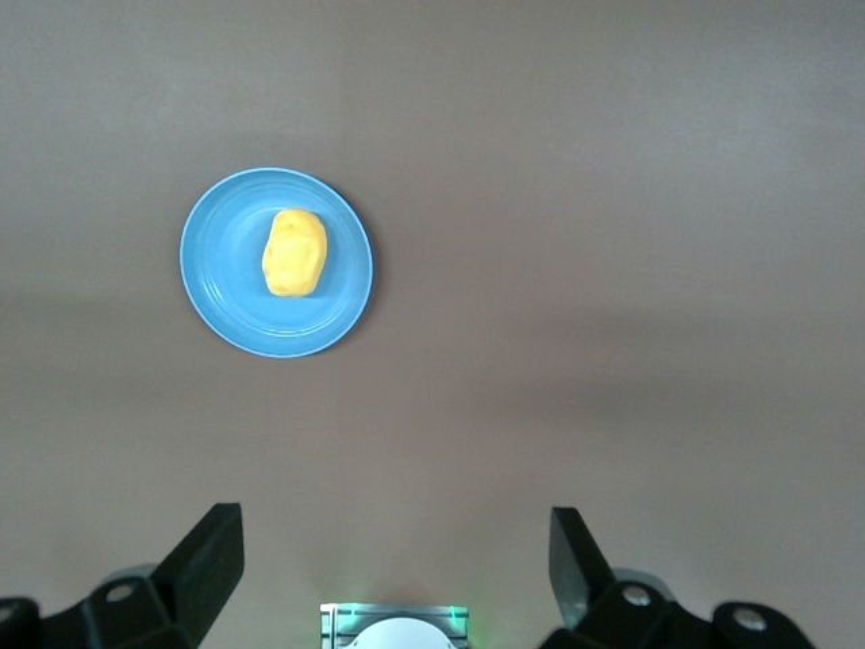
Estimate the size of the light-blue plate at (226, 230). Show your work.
Real size ≈ 20.1 cm
Edge pixels: (180, 262), (372, 262)
Apparent size = 372 - 180 = 192 px
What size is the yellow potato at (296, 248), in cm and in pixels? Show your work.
Real size ≈ 8.6 cm
Edge pixels: (282, 295), (308, 212)
Apparent size = sqrt((308 - 282)^2 + (295 - 212)^2) = 87 px
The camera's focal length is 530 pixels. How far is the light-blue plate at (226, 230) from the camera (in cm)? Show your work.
Distance = focal length * real size / apparent size = 530 * 20.1 / 192 = 55.5 cm
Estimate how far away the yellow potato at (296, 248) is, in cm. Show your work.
Distance = focal length * real size / apparent size = 530 * 8.6 / 87 = 52.4 cm
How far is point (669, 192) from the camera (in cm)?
55.0
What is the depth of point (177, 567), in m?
0.116
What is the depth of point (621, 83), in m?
0.521
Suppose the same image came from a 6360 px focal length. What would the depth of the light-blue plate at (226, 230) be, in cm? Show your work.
Distance = focal length * real size / apparent size = 6360 * 20.1 / 192 = 665.8 cm
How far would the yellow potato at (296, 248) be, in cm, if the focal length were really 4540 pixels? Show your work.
Distance = focal length * real size / apparent size = 4540 * 8.6 / 87 = 448.8 cm
